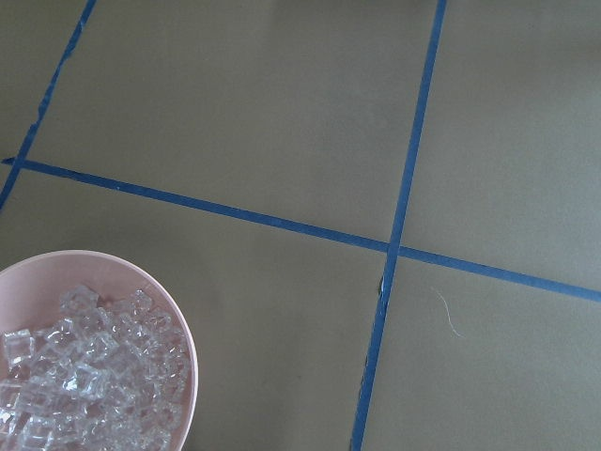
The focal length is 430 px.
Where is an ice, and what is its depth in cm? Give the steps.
Location: (20, 343)
Edges: (16, 331), (21, 361)
Size in the image = √((21 - 16)² + (361 - 331)²) = 30 px
Real size ≈ 2.5 cm
Depth = focal length × real size / size in the image = 430 × 2.5 / 30 = 35.8 cm
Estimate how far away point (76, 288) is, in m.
0.379
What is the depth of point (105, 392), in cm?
35.9
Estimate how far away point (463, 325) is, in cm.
41.2
